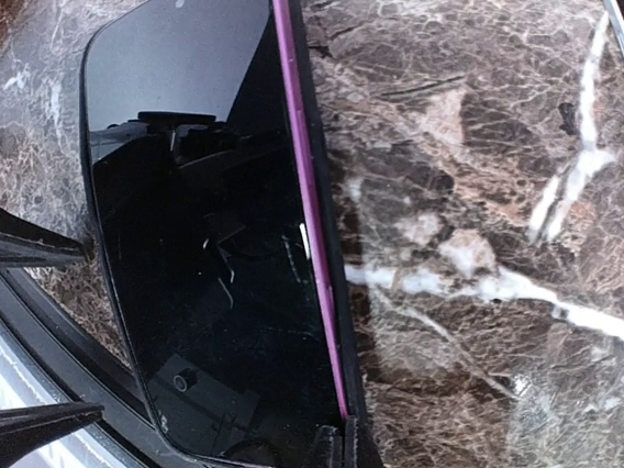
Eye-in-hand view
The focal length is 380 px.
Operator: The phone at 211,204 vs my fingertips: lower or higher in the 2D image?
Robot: higher
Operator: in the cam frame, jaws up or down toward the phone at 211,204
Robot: up
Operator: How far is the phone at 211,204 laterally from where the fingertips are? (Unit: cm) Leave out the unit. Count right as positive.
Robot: -3.3
